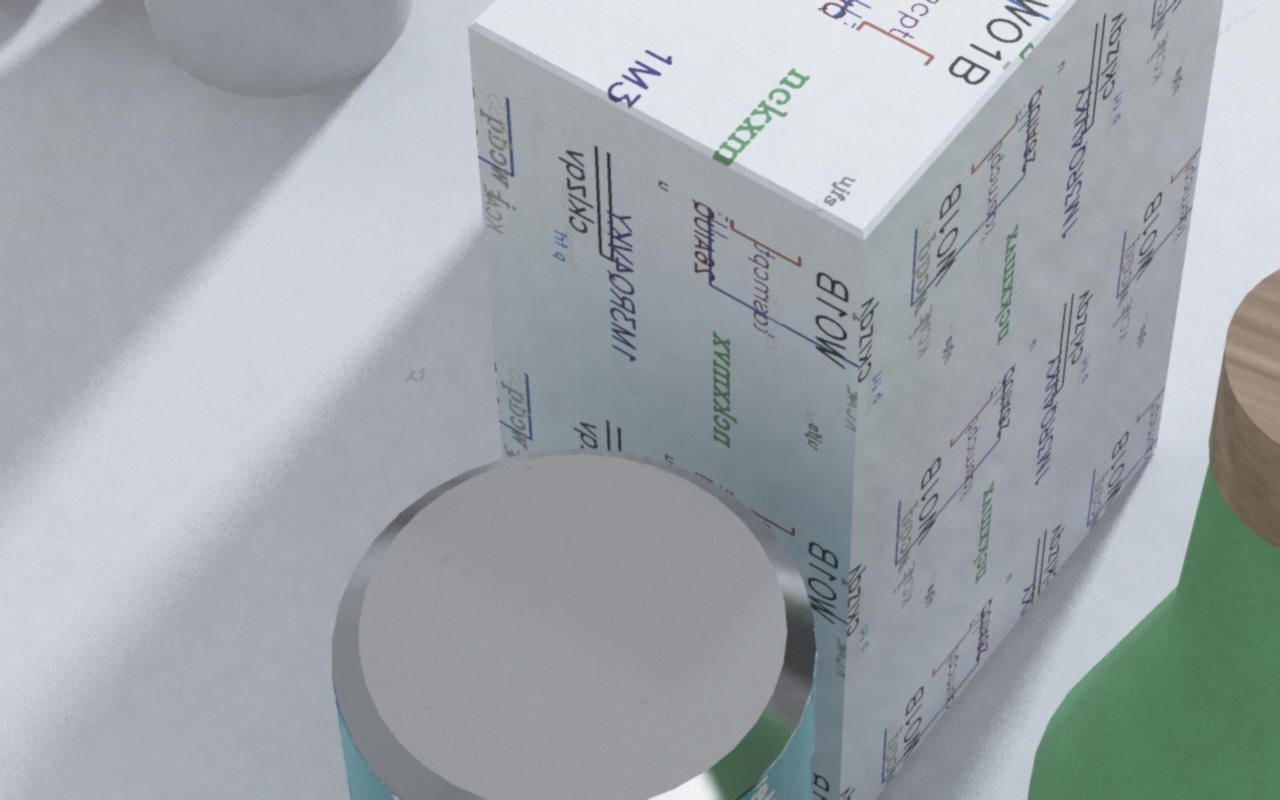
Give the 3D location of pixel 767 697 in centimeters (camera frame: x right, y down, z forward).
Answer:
(1.7, 4.0, 51.1)

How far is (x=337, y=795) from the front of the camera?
646 millimetres

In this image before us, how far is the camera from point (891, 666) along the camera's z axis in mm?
613

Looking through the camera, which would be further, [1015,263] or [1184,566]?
[1015,263]

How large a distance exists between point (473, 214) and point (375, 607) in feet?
0.689

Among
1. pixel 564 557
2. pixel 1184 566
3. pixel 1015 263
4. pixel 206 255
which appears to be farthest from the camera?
pixel 206 255

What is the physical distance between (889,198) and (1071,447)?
0.137m

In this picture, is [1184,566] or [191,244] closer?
[1184,566]

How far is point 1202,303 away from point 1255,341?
0.300 meters

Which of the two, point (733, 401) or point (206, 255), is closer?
point (733, 401)

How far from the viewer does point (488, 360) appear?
0.701 meters

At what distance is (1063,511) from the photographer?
654 mm

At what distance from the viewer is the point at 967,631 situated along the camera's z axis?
64.0 cm

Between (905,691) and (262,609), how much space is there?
11.7cm

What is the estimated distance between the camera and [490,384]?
0.697 metres

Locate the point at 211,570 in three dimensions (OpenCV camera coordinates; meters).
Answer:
(-0.075, 0.030, 0.674)

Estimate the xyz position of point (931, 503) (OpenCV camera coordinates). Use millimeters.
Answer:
(45, 16, 590)

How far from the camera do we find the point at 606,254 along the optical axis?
0.553 m

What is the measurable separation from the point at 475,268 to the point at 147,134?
0.072m

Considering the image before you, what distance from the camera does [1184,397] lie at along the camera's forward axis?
692 mm

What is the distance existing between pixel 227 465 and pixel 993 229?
18.8cm

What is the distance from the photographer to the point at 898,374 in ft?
1.797

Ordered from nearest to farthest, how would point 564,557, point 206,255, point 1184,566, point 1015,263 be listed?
point 1184,566 < point 564,557 < point 1015,263 < point 206,255
